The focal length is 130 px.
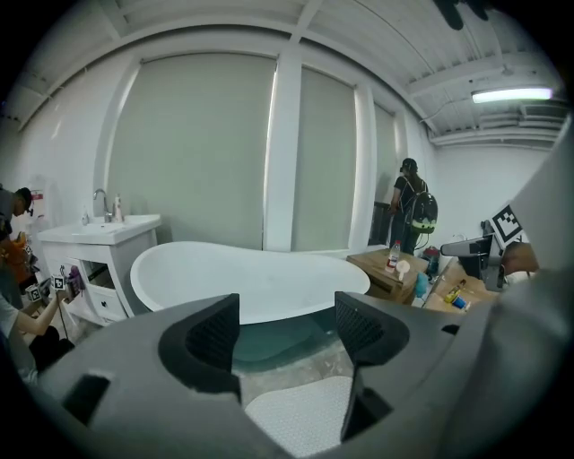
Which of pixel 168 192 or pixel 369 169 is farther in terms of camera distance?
pixel 369 169

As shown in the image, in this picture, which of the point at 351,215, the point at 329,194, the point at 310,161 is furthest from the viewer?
the point at 351,215

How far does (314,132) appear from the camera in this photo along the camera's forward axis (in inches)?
45.45

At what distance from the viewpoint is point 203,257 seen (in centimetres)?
80.0

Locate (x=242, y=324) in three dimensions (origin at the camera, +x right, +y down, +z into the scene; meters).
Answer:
(-0.132, 0.285, 0.343)

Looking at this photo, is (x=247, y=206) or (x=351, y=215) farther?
(x=351, y=215)

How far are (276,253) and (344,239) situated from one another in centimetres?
90.9

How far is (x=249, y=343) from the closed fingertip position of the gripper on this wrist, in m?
0.453

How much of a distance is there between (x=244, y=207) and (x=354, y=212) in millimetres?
1185

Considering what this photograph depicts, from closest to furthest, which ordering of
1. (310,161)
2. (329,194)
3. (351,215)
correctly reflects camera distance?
1. (310,161)
2. (329,194)
3. (351,215)

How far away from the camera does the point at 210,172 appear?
94.9 cm

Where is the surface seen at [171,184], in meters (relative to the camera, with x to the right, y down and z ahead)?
(-0.924, -0.363, 0.865)

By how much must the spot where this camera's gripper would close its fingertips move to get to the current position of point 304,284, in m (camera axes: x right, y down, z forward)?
(0.128, 0.377, 0.891)

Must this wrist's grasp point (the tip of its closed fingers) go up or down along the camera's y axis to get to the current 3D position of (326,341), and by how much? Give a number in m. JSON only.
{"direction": "down", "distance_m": 0.624}

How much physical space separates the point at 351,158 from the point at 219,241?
160.2 cm

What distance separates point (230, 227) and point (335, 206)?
1.071 m

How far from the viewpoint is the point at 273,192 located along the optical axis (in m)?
1.021

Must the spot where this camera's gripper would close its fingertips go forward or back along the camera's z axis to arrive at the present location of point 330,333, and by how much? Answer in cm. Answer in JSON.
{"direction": "forward", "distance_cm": 52.3}

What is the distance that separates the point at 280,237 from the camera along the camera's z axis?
3.589 ft

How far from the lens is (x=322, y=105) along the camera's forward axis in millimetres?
1112

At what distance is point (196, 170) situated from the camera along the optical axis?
0.911 metres

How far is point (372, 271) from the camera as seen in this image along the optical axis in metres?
0.807

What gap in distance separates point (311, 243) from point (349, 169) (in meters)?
0.921

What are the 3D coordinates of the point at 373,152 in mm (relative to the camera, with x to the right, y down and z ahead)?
(934, -827, 1203)

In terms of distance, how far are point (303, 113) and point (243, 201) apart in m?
1.043

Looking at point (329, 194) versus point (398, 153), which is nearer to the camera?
point (329, 194)

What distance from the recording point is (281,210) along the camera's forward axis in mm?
1060
